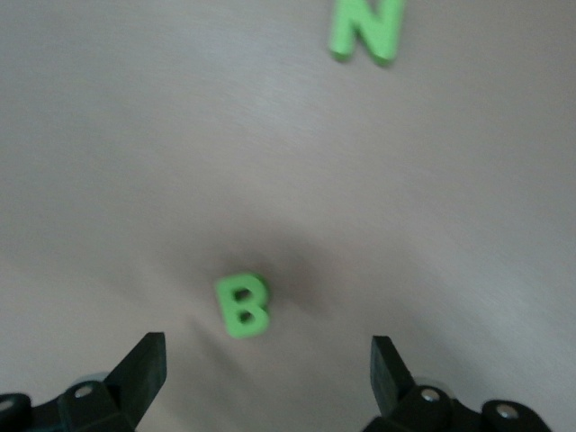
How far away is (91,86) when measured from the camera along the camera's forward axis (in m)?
0.184

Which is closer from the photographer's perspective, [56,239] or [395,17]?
[395,17]

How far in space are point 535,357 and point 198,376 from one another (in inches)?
7.13

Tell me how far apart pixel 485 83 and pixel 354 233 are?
0.099 metres

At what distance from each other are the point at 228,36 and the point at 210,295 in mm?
136

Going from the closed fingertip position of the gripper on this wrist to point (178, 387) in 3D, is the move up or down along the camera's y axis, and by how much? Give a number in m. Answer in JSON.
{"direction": "down", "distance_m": 0.032}

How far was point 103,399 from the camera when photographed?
0.100 metres

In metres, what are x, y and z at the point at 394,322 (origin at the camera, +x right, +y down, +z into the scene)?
(0.055, 0.055, 0.184)

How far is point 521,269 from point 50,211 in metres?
0.254

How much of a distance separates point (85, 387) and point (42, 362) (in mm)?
128

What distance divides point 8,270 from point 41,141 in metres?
0.075

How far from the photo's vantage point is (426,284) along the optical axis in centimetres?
18.2

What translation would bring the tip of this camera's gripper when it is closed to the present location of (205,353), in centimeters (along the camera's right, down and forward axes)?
(-3.7, 1.1, 2.8)

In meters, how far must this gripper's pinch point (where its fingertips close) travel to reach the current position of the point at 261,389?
0.042

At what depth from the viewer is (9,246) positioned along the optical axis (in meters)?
0.194

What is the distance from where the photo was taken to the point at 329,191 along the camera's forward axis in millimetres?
181

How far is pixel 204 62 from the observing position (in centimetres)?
17.9

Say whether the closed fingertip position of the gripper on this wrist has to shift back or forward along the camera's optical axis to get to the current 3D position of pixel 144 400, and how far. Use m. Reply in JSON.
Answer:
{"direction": "back", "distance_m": 0.036}

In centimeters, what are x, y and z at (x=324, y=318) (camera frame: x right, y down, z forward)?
(1.8, 5.3, 18.6)

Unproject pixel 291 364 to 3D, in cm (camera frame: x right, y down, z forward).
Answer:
(0.0, 7.9, 18.9)

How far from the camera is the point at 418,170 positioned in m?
0.178

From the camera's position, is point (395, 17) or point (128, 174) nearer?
point (395, 17)

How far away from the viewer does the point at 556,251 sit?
0.177 metres

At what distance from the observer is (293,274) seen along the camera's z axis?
18.6cm
